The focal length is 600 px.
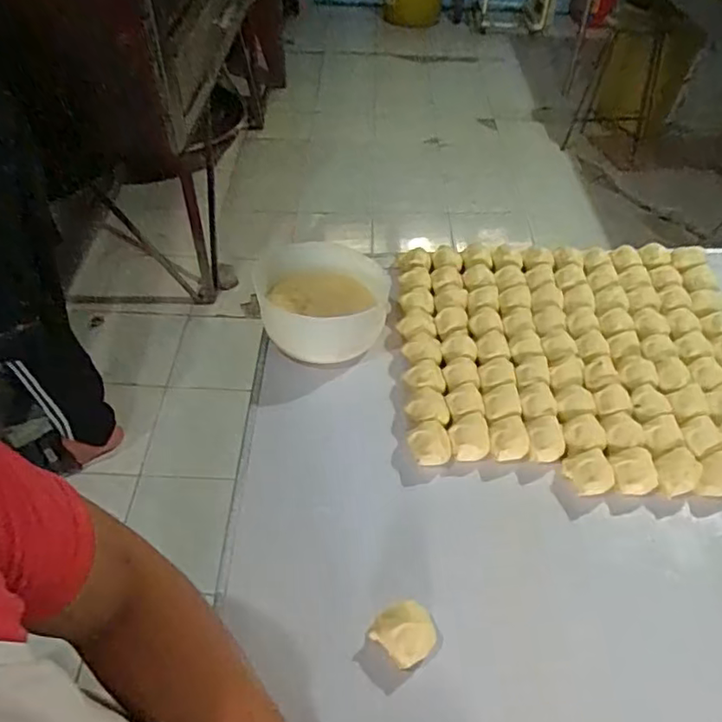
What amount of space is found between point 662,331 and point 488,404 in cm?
26.1

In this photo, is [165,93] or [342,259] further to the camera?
[165,93]

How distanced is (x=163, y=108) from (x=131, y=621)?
5.333 feet

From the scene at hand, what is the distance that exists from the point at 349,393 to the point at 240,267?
5.218 feet

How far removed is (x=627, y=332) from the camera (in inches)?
30.90

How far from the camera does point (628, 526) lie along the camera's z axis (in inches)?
25.48

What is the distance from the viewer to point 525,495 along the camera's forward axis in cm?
66.9

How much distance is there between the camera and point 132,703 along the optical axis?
0.418m

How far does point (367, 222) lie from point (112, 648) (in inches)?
99.92

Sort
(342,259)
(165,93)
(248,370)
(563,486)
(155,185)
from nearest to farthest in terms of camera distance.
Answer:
(563,486) < (342,259) < (165,93) < (248,370) < (155,185)

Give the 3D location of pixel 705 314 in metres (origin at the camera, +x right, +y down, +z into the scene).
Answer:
(0.462, -0.062, 0.808)

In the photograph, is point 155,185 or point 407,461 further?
point 155,185

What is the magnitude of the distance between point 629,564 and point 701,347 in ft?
1.020

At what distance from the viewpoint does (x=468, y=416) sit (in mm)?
709

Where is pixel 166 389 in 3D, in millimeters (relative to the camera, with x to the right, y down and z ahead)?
(-611, 88, 1898)

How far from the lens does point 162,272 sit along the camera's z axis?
2.267m

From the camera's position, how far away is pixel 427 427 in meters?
0.697

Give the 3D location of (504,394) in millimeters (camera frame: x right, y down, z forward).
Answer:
(172, 40, 727)

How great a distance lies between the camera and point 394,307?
2.885ft

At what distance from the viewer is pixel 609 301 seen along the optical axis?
82.6cm

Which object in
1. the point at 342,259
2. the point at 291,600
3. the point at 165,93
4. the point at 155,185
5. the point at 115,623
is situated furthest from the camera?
the point at 155,185

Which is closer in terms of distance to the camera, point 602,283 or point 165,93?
point 602,283

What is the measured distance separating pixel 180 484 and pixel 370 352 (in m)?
0.984
